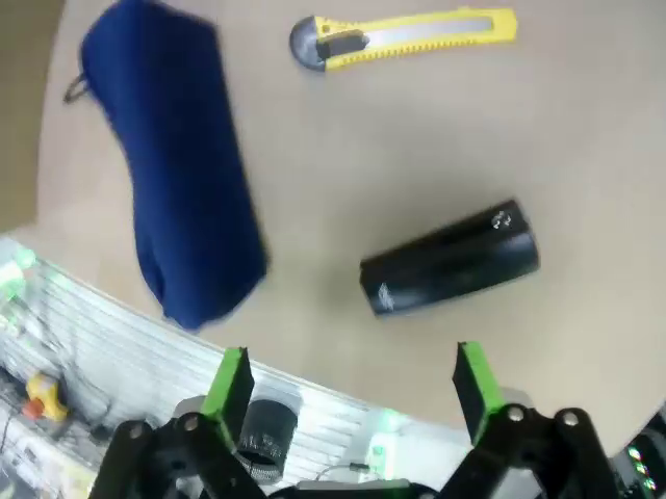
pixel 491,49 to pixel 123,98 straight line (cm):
22.2
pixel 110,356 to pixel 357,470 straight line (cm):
43.3
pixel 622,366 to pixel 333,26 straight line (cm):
37.7
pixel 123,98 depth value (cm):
16.3
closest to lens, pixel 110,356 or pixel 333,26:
pixel 333,26
